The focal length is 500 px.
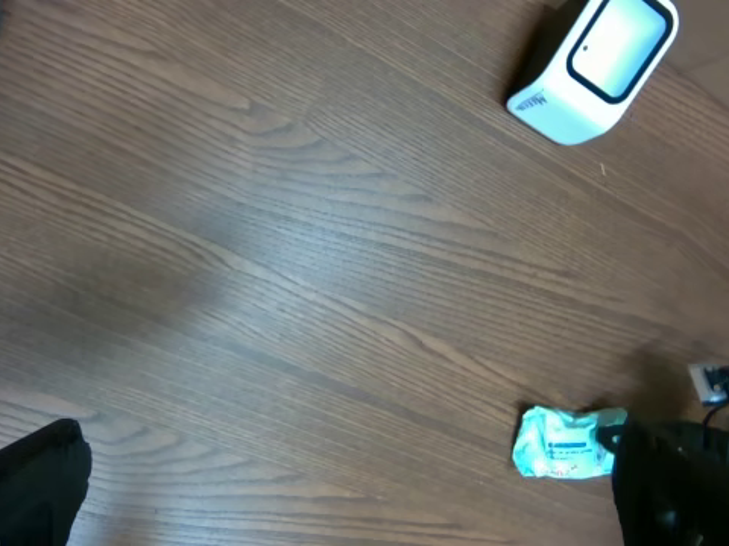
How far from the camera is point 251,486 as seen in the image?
0.428m

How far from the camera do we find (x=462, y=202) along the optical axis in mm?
484

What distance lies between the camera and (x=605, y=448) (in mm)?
518

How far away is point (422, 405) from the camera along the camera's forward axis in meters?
0.482

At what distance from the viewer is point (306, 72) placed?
0.424 m

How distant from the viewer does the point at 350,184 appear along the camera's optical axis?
0.444 m

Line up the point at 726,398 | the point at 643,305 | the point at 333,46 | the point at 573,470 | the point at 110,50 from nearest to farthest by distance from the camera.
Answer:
the point at 110,50 < the point at 333,46 < the point at 726,398 < the point at 573,470 < the point at 643,305

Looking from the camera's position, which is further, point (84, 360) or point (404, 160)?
point (404, 160)

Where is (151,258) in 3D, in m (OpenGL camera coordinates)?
(-0.174, 0.012, -0.389)

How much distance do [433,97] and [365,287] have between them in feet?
0.620

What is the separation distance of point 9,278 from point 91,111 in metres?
0.143

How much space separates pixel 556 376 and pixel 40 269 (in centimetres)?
49.7

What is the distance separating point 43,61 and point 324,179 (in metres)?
0.236

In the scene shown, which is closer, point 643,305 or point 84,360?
point 84,360

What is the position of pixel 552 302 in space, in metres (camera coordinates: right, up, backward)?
(0.193, -0.031, -0.527)

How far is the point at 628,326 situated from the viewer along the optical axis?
1.850ft

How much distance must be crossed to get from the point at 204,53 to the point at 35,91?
132 mm

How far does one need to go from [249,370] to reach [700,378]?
16.93 inches

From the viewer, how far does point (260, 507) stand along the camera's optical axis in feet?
1.417

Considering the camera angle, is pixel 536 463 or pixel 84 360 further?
pixel 536 463

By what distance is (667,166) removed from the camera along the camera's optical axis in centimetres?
57.0

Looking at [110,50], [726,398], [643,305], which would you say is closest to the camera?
[110,50]

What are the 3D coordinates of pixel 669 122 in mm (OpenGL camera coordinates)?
(334, 167, -567)
